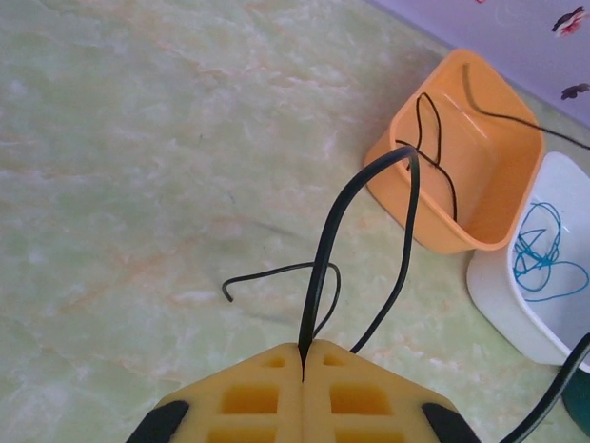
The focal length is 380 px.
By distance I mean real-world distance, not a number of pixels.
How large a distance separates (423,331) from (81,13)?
0.422 m

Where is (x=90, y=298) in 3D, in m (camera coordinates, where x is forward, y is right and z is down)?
(0.254, -0.139, 0.052)

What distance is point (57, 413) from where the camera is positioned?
0.741ft

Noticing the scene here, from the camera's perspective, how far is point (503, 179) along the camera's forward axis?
448 millimetres

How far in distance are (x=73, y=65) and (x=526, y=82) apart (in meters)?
0.669

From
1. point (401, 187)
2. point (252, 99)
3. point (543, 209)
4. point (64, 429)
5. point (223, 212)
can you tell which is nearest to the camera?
point (64, 429)

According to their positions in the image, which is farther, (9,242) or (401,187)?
(401,187)

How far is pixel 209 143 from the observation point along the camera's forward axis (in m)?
0.331

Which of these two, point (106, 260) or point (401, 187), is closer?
point (106, 260)

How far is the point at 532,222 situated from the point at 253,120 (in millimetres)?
388

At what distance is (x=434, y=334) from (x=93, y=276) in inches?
11.99

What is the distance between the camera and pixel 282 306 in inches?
12.14

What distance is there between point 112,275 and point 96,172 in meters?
0.080

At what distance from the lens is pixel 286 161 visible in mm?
359

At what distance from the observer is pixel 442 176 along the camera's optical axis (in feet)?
1.448

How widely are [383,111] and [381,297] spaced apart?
221 millimetres

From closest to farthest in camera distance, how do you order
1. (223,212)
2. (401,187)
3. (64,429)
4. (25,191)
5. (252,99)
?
(64,429), (25,191), (223,212), (401,187), (252,99)

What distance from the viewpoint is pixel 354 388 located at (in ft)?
0.233

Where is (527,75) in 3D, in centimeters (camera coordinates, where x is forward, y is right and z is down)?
(61.6, 38.9, -24.4)

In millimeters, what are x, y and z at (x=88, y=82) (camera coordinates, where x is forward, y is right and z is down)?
(303, -168, -113)

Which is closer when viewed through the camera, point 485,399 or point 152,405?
point 152,405

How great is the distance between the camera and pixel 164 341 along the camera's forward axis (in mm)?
263

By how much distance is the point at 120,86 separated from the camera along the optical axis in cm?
31.4
